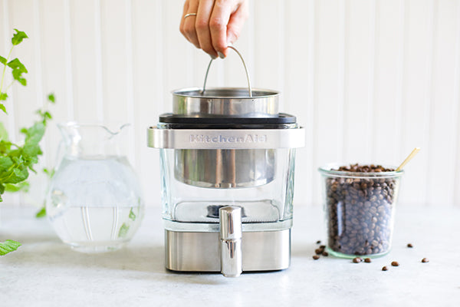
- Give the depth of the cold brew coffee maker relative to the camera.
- Somewhere near 98.9 cm.
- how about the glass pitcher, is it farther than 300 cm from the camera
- Nope.
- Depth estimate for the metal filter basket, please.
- 98.5 cm, roughly.
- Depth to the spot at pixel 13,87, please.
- Looks like 140.9 cm.
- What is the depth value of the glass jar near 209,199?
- About 103.5 cm from the camera.
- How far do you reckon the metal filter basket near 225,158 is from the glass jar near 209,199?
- roughly 7.5 cm
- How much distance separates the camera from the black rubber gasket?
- Its depth is about 97.1 cm.
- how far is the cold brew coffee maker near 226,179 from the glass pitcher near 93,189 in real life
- 19.8 cm
